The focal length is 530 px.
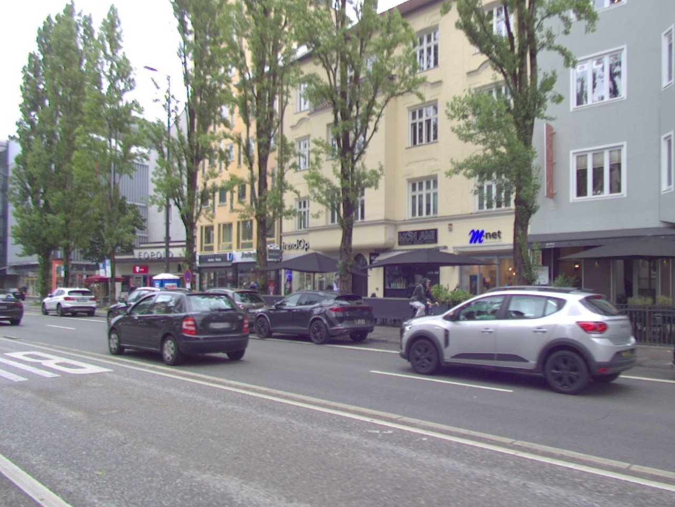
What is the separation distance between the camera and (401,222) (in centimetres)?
2738

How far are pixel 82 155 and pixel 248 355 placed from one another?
112 ft

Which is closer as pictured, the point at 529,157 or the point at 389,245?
the point at 529,157

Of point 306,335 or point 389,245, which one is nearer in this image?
point 306,335

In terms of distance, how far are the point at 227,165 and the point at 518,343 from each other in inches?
1129

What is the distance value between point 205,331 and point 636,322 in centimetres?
691

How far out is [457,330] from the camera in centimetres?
874

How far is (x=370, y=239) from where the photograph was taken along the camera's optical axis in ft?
92.0

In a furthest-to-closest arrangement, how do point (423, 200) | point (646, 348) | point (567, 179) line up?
point (423, 200)
point (567, 179)
point (646, 348)

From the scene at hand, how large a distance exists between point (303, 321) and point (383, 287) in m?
13.5

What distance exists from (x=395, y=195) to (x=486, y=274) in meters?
6.28

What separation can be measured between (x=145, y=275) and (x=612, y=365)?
51.4m

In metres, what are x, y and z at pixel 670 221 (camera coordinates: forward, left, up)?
(18.25, -12.08, 1.13)

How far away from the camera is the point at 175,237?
184 ft

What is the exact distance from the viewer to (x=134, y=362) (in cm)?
1101

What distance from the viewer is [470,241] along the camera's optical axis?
80.8 ft

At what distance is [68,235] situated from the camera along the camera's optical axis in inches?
1728

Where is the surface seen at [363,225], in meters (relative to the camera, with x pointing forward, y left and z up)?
(28.19, -1.46, 1.47)

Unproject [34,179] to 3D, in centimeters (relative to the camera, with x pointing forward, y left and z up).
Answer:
(4314, 2351, 559)

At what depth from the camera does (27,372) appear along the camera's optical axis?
348 inches

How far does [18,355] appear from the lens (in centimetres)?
1130

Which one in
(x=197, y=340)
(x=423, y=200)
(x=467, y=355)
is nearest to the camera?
(x=467, y=355)
